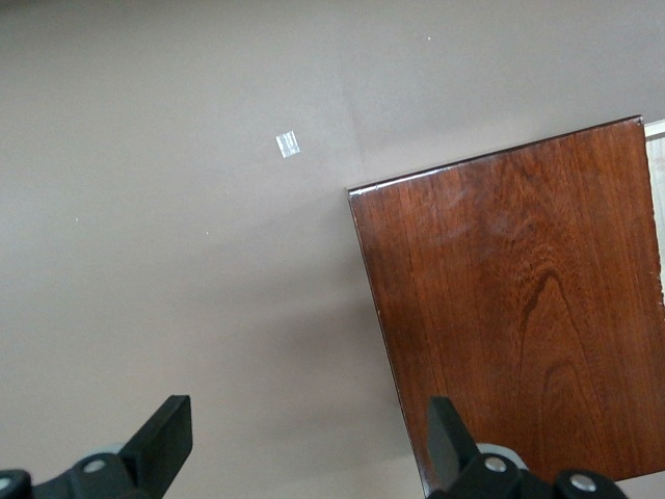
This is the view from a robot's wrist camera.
Q: Does the end effector need a leftward or rightward shift to align with the small white scrap at <287, 142>?
A: left
Q: What's the distance from my viewpoint to the small white scrap at <287, 142>? [inches] Roughly is fine.
A: ~21 in
